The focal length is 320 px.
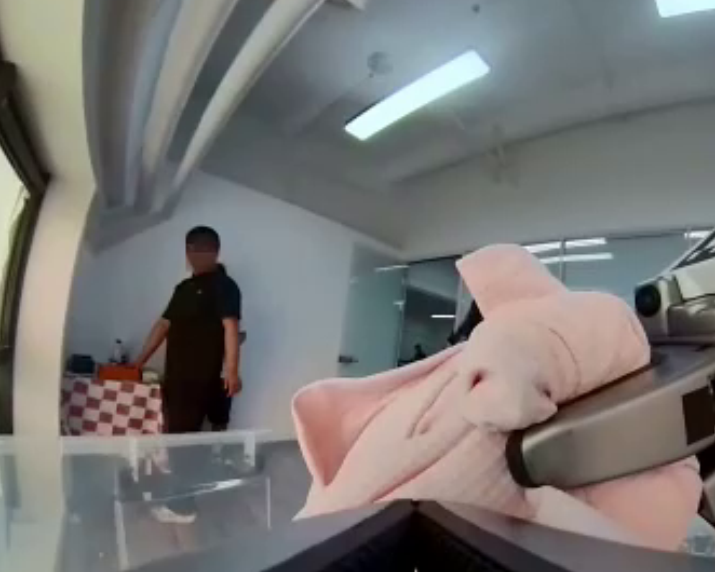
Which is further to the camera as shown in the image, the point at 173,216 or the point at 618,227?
the point at 173,216

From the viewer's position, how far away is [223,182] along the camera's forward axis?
2.940 meters

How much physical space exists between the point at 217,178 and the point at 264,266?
91.0 centimetres

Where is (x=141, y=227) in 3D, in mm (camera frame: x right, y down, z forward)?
(-1744, -510, 2501)

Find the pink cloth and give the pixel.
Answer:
(476, 374)

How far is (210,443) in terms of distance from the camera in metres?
0.321

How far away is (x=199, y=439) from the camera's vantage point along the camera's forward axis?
1.037 feet

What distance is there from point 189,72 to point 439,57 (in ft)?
6.423

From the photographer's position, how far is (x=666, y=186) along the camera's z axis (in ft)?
6.347

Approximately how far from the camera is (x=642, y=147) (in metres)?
2.118

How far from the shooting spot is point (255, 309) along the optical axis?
3024 mm

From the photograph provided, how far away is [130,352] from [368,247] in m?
2.636

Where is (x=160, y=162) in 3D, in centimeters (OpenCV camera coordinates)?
(-111.2, -71.4, 174.9)

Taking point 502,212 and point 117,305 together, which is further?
point 502,212

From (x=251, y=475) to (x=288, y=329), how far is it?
2908 millimetres

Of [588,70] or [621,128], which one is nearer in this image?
[588,70]

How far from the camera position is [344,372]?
350.3 cm

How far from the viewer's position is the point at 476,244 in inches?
130.16
